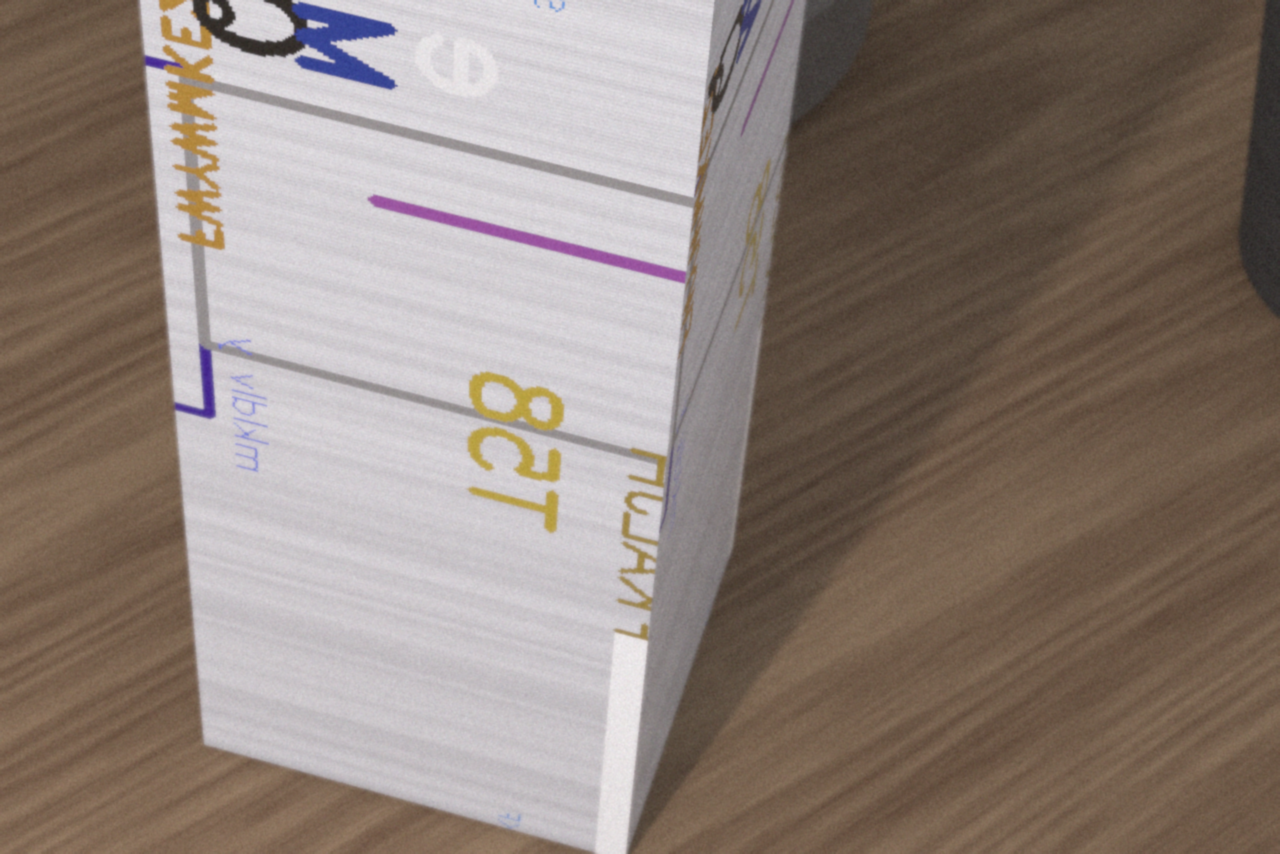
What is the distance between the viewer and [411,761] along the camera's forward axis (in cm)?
49.0

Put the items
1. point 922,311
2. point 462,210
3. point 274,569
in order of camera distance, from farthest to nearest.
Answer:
point 922,311 → point 274,569 → point 462,210

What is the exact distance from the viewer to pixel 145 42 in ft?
1.262

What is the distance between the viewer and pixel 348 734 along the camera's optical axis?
19.26 inches

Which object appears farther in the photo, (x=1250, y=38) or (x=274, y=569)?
(x=1250, y=38)

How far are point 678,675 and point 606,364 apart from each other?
0.364 ft

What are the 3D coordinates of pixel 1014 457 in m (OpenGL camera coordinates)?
(0.070, -0.006, -0.558)

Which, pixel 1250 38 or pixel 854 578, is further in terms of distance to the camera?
pixel 1250 38

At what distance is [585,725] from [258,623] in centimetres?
5.5

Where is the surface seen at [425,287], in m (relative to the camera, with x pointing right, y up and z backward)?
(-0.029, 0.019, -0.404)

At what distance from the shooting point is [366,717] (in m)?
0.484

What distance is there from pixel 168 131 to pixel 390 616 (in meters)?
0.098

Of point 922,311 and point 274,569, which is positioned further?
point 922,311

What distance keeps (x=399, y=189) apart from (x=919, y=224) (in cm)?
22.4

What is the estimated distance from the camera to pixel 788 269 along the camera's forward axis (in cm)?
58.7

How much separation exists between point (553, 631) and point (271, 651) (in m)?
0.053

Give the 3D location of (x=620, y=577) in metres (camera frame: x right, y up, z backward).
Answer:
(-0.003, -0.022, -0.438)

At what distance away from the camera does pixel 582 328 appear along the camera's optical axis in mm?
401

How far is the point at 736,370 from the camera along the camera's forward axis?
474mm

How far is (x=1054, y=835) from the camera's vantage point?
503 mm

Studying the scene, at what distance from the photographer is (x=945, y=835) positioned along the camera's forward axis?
502mm

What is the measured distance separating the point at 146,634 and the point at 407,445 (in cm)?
10.9

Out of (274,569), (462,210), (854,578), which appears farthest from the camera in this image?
(854,578)
